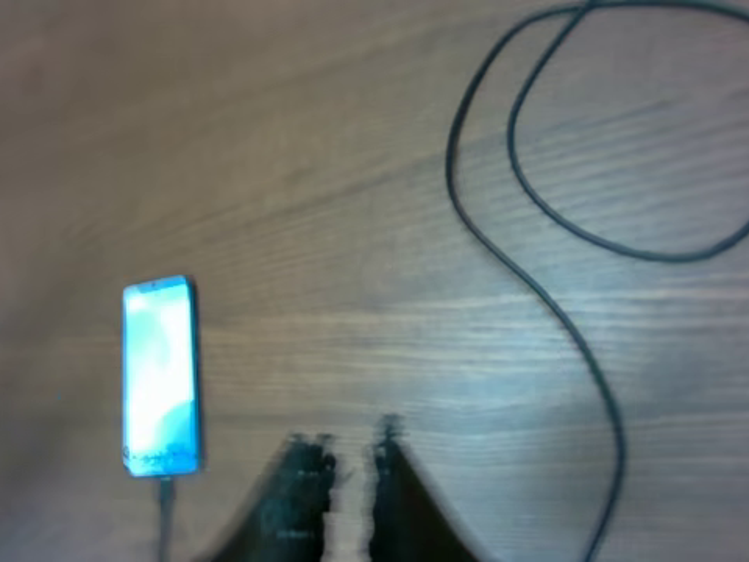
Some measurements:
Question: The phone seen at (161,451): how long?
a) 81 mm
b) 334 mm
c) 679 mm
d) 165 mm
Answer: d

